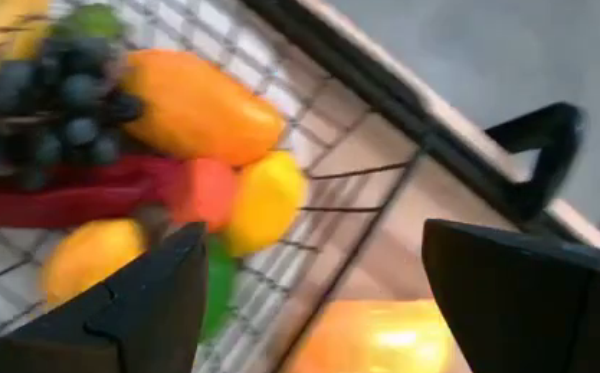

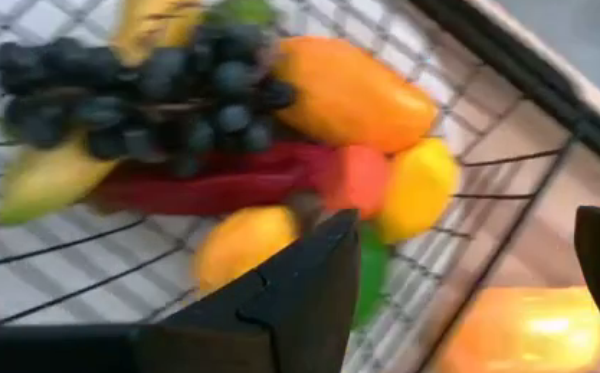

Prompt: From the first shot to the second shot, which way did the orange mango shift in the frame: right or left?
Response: Right.

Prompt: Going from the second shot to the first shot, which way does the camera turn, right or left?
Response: Right.

